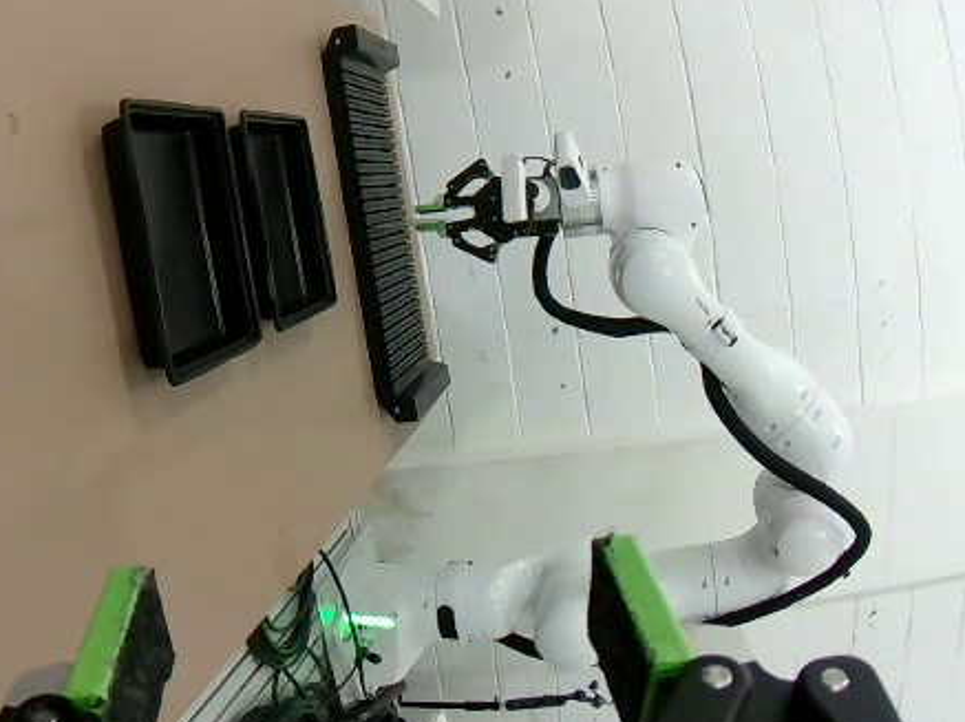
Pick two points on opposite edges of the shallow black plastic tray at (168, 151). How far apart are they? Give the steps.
True size ~ 19.1 cm
Edges: (158, 103), (204, 371)
Apparent size = sqrt((204 - 158)**2 + (371 - 103)**2) = 272 px
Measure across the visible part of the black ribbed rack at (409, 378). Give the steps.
True size ~ 47.6 cm
Edges: (354, 27), (416, 420)
Apparent size = sqrt((416 - 354)**2 + (420 - 27)**2) = 398 px
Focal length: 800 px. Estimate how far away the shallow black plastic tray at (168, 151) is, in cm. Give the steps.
Distance from the camera = focal length * true size / apparent size = 800 * 19.1 / 272 = 56.2 cm
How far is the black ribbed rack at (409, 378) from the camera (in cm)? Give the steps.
Distance from the camera = focal length * true size / apparent size = 800 * 47.6 / 398 = 95.7 cm
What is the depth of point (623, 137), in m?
1.983
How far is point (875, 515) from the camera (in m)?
1.847
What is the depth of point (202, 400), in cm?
58.6
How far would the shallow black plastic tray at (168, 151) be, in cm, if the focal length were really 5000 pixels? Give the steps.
Distance from the camera = focal length * true size / apparent size = 5000 * 19.1 / 272 = 351.1 cm
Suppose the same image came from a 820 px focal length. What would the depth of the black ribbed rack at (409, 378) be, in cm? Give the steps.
Distance from the camera = focal length * true size / apparent size = 820 * 47.6 / 398 = 98.1 cm
